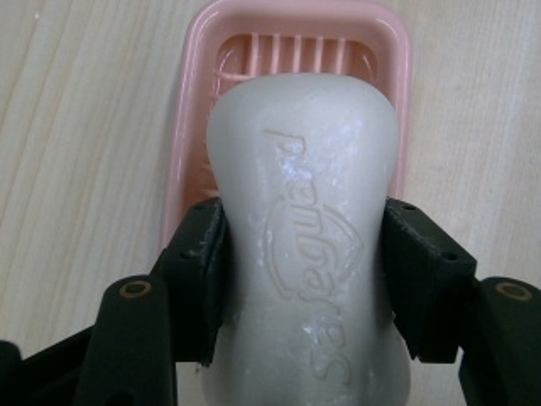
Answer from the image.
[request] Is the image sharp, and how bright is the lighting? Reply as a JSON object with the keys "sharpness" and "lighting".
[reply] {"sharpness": "slightly soft", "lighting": "moderate"}
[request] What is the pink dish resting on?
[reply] A light wood-grain surface
[request] What's the camera's distance to the spot at pixel column 213, row 300?
[reply] About 7.7 cm from the camera.
[request] Report the depth value at the spot at pixel column 335, row 293.
[reply] Depth: 7.5 cm.
[request] Tell me whether the spot at pixel column 239, row 21 is closer to the camera than the spot at pixel column 384, row 249. Yes or no?
[reply] no
[request] How far away from the viewer does the soap dish at column 393, row 51 sit?
[reply] The camera is 13.4 cm from the soap dish at column 393, row 51.
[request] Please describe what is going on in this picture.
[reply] A black two-fingered gripper has its fingers on either side of a white bar of soap with lettering pressed into it. Behind the soap is a pink ridged dish, resting on a pale surface with a wood-grain look.
